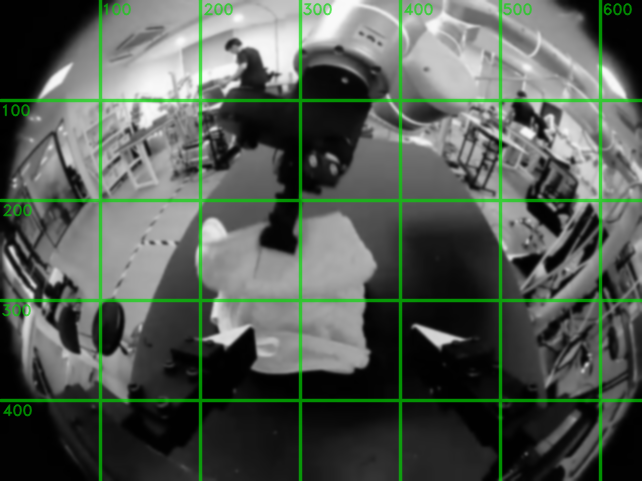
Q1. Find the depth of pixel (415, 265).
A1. 32.1 centimetres.

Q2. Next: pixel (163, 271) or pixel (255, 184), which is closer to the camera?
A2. Pixel (255, 184).

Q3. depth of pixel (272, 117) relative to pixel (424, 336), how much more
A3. 2.3 centimetres.

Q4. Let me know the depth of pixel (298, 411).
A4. 18.4 centimetres.

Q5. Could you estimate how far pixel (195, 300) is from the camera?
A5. 26.5 centimetres.

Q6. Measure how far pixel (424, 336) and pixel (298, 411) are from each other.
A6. 18.6 centimetres.

